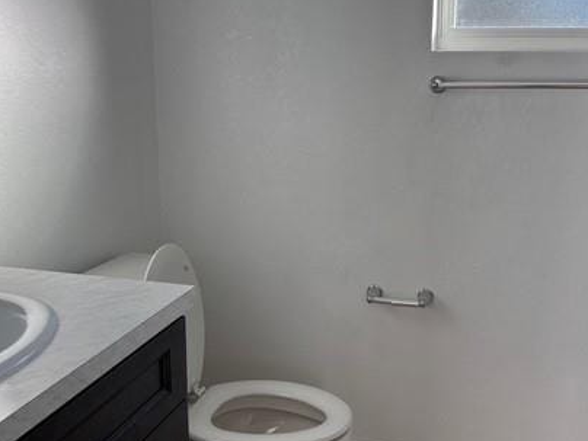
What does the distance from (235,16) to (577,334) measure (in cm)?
145

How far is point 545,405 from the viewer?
209 centimetres

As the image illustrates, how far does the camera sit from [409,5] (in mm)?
1936

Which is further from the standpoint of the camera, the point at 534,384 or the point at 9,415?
the point at 534,384

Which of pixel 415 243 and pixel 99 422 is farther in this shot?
pixel 415 243

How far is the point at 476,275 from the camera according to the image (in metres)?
2.06

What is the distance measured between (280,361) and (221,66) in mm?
1013

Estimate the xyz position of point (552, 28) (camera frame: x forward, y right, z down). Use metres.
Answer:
(1.90, 0.76, -0.57)

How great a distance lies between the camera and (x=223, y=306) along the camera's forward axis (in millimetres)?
2337

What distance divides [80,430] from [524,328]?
1462 millimetres

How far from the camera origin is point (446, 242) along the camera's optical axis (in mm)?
2064

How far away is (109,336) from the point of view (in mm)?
1086

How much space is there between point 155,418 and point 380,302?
1.05 meters

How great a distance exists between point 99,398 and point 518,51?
4.82 feet

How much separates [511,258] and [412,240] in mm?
309

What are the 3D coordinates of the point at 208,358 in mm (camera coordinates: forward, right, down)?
(2405, -297, 486)

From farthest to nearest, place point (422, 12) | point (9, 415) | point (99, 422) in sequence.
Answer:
point (422, 12) > point (99, 422) > point (9, 415)

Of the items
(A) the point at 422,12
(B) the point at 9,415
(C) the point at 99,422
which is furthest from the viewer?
(A) the point at 422,12

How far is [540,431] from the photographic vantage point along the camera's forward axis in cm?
211

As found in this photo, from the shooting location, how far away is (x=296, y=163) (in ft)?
7.04

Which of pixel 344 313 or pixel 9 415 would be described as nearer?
pixel 9 415

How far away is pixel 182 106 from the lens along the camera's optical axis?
2.22 meters

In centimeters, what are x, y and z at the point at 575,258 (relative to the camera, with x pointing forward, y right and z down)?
(196, 85, 11)
